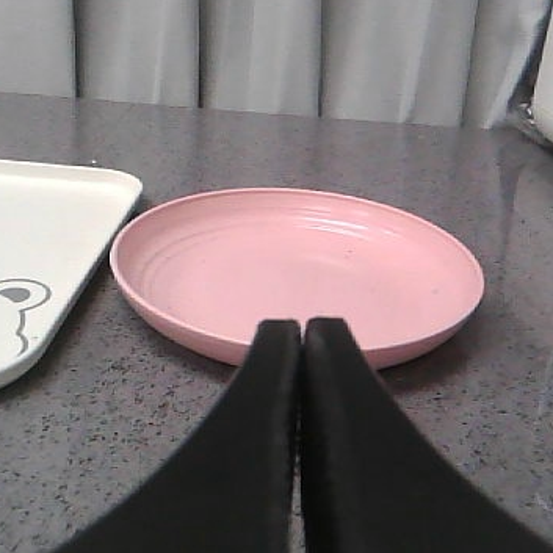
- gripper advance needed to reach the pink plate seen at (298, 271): 296 millimetres
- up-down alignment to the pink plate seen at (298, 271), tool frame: down: 138 millimetres
